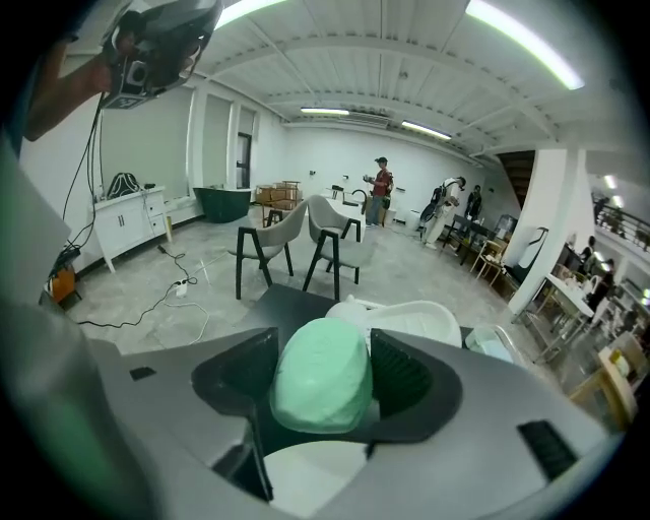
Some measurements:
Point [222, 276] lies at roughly 51.6 inches from the camera.
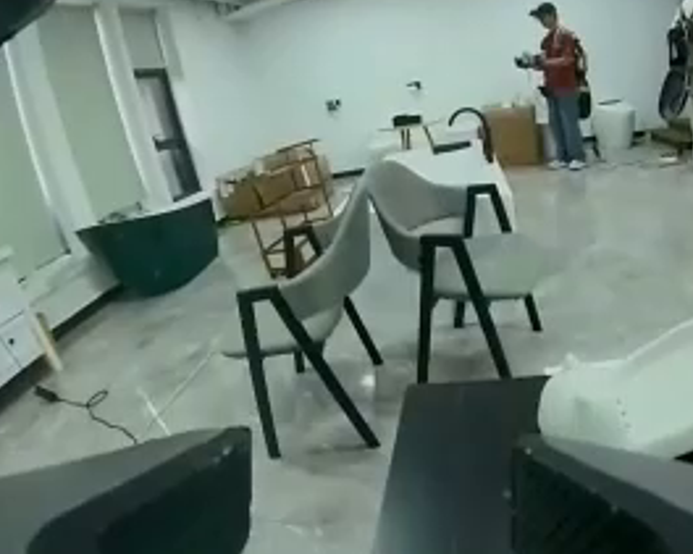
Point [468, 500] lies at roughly 9.3 inches from the camera.
